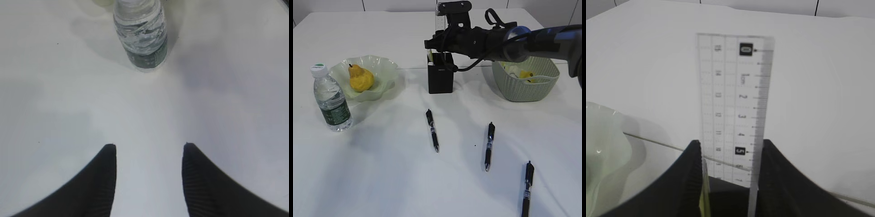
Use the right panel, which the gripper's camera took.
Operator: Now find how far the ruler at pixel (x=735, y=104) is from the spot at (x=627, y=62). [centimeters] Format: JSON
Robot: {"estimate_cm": 49.3}
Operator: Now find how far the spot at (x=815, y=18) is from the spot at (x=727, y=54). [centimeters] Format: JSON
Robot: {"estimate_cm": 67.4}
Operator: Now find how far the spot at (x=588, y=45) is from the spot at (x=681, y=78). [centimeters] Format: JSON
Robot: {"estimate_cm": 32.4}
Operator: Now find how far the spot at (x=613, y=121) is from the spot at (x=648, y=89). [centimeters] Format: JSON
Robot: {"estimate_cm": 14.0}
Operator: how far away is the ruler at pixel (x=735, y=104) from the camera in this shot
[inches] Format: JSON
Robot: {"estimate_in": 3.8}
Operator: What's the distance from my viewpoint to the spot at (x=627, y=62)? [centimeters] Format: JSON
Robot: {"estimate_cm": 51.5}
